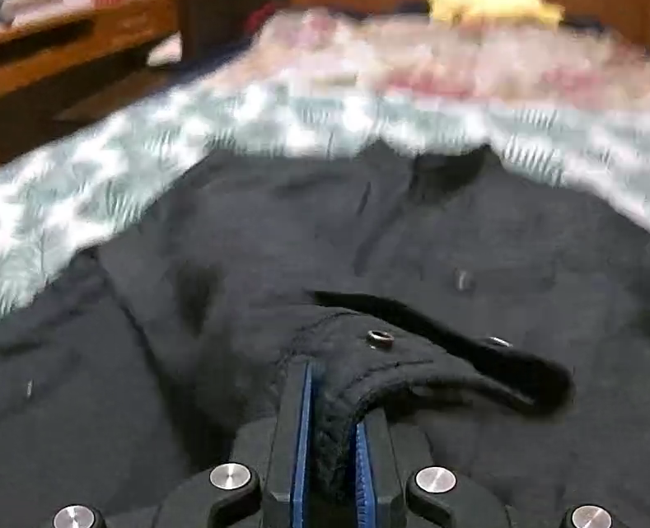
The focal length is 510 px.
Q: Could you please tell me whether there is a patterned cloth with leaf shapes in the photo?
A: Yes, there is a green and white cloth with a leaf pattern.
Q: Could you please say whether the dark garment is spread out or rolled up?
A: The dark garment is spread out.
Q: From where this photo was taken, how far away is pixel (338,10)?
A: 166.6 centimetres
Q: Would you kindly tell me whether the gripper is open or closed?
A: The gripper is partly open, with dark fabric between its jaws.
